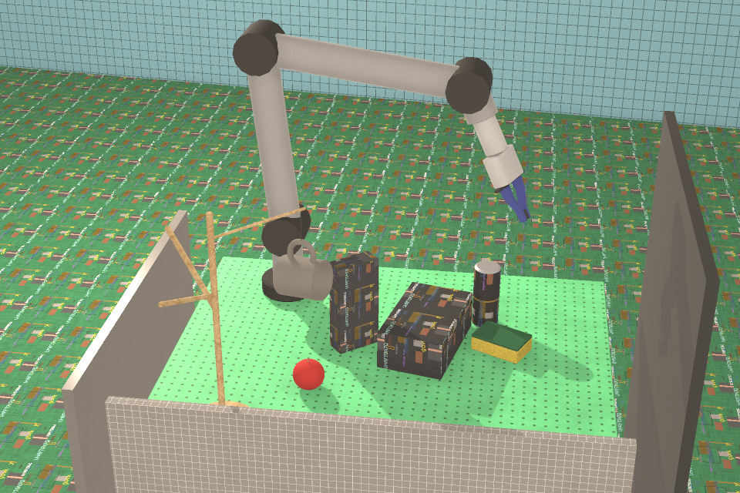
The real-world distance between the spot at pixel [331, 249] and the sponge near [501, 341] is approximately 6 feet.
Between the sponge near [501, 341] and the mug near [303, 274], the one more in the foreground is the mug.
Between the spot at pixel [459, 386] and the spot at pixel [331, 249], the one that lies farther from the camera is the spot at pixel [331, 249].
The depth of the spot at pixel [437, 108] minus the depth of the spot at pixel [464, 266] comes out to 4 feet.
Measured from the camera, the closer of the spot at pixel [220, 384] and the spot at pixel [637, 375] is the spot at pixel [220, 384].
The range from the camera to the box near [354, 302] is 7 feet.
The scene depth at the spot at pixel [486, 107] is 8 feet.
